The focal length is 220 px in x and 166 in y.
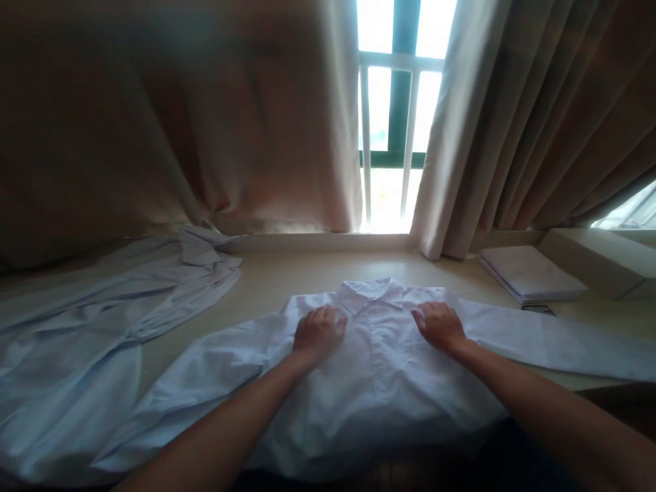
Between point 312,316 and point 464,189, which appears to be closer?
point 312,316

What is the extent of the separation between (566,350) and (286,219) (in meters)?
0.925

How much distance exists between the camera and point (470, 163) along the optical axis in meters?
0.474

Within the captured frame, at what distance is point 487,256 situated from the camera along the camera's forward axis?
0.636 m

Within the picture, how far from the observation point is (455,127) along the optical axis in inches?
18.01

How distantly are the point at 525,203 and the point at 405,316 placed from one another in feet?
2.240

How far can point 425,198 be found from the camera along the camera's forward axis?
615 mm

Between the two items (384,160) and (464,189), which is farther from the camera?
(384,160)

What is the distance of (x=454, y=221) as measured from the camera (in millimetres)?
587

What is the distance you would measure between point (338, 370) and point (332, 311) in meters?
0.141

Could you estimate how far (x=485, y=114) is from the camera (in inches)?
15.92

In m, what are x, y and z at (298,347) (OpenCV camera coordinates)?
(-0.050, 0.246, 0.424)

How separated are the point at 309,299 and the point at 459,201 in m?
0.550

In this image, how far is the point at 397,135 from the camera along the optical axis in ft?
2.101

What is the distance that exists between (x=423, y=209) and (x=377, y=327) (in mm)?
471

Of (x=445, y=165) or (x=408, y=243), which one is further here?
(x=408, y=243)

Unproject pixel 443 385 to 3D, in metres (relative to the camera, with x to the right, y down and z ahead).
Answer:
(0.198, 0.330, 0.339)

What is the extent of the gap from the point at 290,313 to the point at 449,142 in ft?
2.250

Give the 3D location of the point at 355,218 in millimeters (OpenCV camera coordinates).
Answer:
(103, -136, 823)

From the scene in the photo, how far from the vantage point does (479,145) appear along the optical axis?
0.444m

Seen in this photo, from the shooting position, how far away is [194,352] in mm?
536

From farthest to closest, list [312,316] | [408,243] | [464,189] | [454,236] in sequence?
[408,243]
[454,236]
[464,189]
[312,316]

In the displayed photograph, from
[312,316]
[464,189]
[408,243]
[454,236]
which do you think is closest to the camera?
[312,316]
